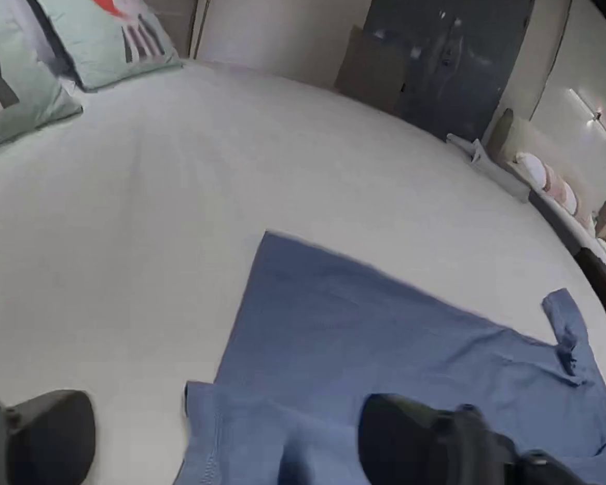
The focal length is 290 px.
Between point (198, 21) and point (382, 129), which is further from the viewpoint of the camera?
point (198, 21)

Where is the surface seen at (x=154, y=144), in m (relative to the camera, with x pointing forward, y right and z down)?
(0.327, -0.181, -0.129)

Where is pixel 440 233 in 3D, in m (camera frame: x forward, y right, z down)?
(0.397, 0.195, -0.015)

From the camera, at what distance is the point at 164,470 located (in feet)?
0.335

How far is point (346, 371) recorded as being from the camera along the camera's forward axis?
7.23 inches

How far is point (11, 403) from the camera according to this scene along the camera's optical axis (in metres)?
0.084

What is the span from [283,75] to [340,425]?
2.596m

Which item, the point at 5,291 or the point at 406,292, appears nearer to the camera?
the point at 5,291

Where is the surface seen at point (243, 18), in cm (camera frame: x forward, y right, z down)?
(195.0, -36.7, -183.9)

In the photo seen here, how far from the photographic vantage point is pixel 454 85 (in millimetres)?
2298

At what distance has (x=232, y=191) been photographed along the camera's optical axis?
0.973 feet

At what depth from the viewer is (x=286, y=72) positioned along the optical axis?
88.24 inches

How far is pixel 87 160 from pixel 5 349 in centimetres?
23.8

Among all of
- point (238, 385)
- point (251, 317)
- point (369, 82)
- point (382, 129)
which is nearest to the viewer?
point (238, 385)

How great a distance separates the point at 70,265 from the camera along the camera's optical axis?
163mm

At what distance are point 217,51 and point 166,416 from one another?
2.680m

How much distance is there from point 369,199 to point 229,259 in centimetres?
23.1

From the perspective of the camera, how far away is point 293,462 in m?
0.127

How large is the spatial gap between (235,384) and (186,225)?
0.464ft

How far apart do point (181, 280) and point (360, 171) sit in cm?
34.5

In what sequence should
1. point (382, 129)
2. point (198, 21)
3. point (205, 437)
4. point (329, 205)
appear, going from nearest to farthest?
1. point (205, 437)
2. point (329, 205)
3. point (382, 129)
4. point (198, 21)

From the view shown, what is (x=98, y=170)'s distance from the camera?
0.252 m
